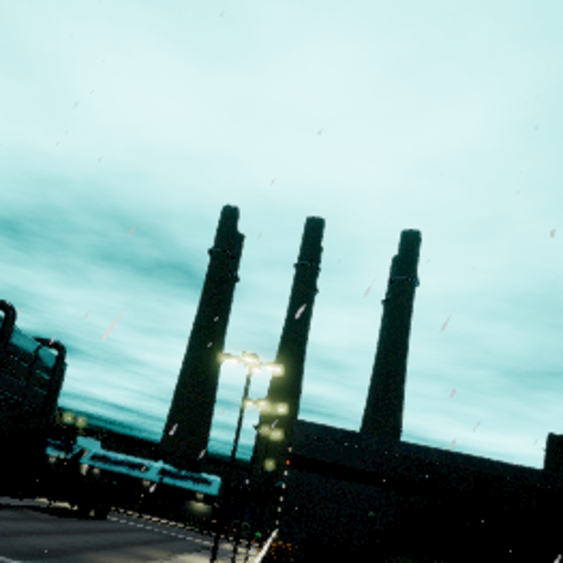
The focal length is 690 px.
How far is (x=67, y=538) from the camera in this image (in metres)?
41.1

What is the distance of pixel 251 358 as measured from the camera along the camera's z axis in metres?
27.7

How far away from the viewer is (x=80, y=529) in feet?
163

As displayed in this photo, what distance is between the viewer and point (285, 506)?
4753 centimetres
